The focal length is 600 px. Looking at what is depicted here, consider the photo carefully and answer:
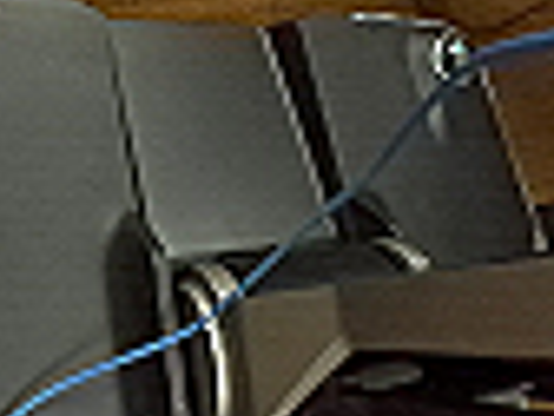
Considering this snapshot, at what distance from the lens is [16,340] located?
386 millimetres

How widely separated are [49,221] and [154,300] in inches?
3.71

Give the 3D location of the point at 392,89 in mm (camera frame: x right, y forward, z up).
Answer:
(116, 612, 121)

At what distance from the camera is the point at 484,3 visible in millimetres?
971

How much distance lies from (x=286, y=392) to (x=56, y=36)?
0.33m

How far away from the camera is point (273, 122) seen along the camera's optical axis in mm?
574

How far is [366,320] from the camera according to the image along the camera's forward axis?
27.8 cm

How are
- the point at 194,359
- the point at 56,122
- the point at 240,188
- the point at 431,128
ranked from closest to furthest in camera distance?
the point at 194,359 < the point at 56,122 < the point at 240,188 < the point at 431,128

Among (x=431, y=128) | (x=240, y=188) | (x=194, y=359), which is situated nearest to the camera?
(x=194, y=359)

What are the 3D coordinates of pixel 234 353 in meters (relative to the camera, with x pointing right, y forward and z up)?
(-0.026, 0.353, -0.085)

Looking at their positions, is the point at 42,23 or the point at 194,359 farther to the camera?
the point at 42,23

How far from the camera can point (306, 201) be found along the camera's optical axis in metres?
0.56

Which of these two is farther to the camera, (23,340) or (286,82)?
(286,82)

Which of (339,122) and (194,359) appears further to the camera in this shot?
(339,122)

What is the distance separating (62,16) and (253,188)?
0.21 meters

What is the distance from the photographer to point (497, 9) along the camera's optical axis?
978 mm

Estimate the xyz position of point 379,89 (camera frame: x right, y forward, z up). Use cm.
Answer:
(10.1, 60.5, 11.9)

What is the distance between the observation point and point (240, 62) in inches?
23.09

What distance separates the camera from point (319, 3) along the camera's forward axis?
0.85m

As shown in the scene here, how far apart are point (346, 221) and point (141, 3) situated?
39.3 centimetres

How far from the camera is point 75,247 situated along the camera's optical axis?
1.369ft

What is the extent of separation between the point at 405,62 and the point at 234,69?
0.18 meters

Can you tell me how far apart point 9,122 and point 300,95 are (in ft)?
0.90
